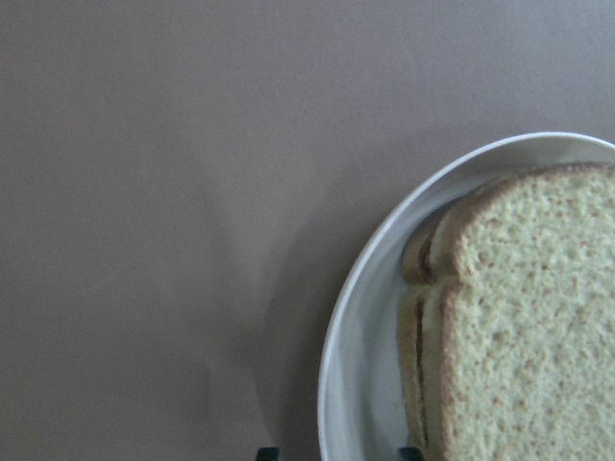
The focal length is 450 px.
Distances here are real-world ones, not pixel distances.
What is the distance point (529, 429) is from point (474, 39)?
15.4 cm

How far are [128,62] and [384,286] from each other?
4.84 inches

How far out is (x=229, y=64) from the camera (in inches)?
6.35

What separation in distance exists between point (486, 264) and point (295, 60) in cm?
10.0

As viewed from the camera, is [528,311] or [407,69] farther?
[407,69]

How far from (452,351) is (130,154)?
12.6cm

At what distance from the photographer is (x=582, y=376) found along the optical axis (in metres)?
0.15

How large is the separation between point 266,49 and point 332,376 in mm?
125

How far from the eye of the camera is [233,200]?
16.5 centimetres

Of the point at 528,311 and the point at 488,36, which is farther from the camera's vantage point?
the point at 488,36

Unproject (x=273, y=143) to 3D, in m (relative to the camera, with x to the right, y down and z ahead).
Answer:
(-0.013, -0.034, 0.168)

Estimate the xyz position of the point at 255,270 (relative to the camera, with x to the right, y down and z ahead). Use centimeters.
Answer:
(-2.0, 1.4, 17.0)

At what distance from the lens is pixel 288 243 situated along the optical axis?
0.567 feet

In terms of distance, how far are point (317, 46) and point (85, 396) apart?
0.501 feet

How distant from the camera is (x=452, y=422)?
0.480ft

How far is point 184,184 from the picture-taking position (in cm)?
16.0

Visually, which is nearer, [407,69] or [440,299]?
[440,299]

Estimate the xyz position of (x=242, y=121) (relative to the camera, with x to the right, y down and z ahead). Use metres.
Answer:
(-0.024, -0.041, 0.164)

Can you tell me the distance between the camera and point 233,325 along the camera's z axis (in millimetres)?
169

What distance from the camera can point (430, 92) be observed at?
186 mm

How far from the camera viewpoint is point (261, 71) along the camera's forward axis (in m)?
0.17
